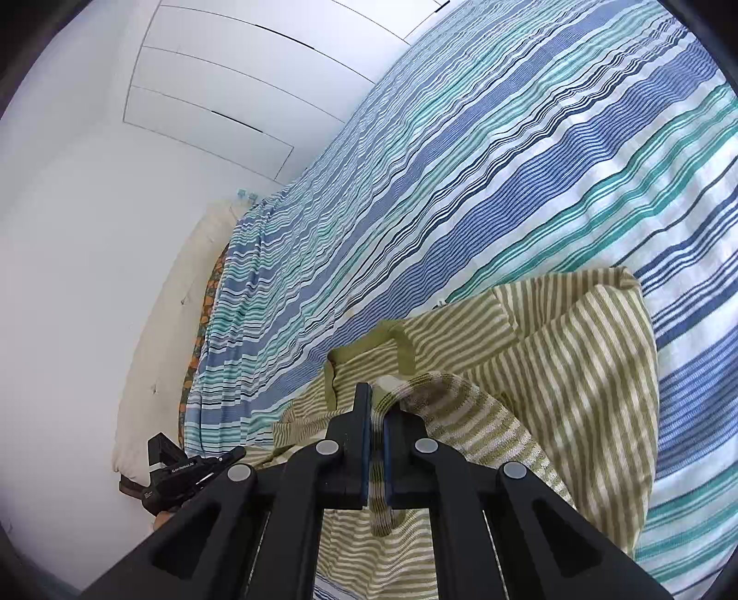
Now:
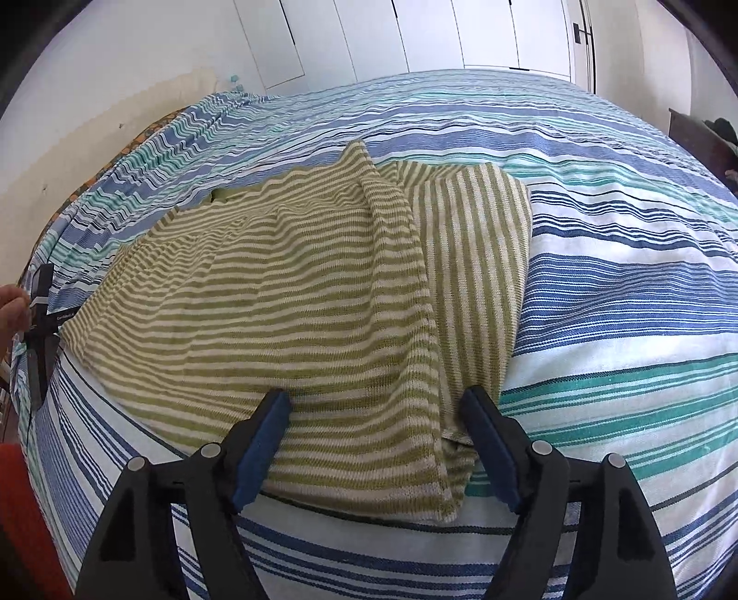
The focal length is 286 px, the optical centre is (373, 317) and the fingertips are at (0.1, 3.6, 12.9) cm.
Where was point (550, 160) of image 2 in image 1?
[618, 169]
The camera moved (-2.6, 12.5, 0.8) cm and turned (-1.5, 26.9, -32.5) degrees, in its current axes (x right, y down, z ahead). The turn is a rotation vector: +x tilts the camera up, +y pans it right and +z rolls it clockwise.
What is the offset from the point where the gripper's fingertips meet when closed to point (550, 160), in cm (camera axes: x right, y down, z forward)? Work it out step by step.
In image 1: (618, 169)
Lens distortion: too large to triangulate
Depth by eye ~ 18.6 cm
Right of the camera ~ 15.6 cm
Down from the camera ~ -13.7 cm
Offset = (right, down, depth) - fingertips = (15.6, -13.7, 18.6) - (0.1, 3.6, 12.9) = (15.5, -17.3, 5.7) cm
Would the fingertips close on that exact spot? no
